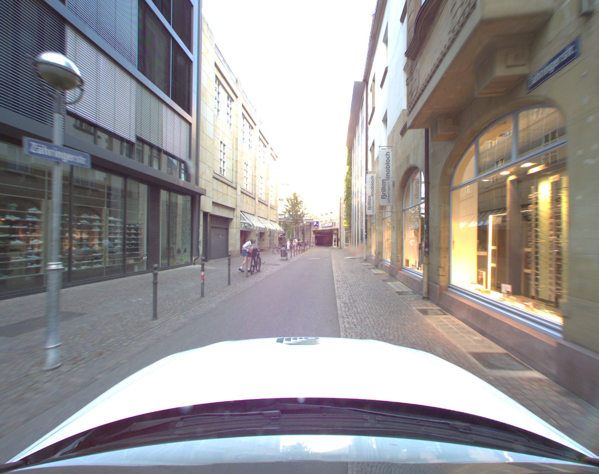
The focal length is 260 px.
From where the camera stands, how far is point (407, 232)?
9.78m

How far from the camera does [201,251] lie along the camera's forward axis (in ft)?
50.4

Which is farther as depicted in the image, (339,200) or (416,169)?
(339,200)

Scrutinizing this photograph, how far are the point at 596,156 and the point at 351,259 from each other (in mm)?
16897

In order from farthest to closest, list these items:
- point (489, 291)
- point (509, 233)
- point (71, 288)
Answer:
point (71, 288) > point (489, 291) > point (509, 233)

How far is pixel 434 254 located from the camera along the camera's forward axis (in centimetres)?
620

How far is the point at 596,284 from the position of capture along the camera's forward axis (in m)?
2.40

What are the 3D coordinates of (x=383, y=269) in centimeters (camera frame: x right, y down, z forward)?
(383, 146, 1220)

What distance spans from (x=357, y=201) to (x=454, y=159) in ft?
62.1

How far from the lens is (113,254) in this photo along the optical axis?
30.3ft

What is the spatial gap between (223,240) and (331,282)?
1324 cm

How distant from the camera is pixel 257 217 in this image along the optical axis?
87.4 ft

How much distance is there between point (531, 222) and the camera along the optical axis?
12.5 feet

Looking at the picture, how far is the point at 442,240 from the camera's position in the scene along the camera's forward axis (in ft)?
19.5

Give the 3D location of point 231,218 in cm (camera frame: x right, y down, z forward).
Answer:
(-541, -147, 2074)

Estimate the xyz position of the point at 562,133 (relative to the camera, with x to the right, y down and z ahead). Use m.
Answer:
(2.67, -1.04, 2.74)

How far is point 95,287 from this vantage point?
7.68 metres

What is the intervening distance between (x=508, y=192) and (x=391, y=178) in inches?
241

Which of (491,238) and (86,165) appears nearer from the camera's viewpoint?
(86,165)

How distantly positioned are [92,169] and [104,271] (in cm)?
897

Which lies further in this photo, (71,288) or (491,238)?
(71,288)

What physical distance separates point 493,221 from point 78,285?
1111 centimetres

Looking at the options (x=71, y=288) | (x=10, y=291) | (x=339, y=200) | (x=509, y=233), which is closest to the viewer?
(x=509, y=233)
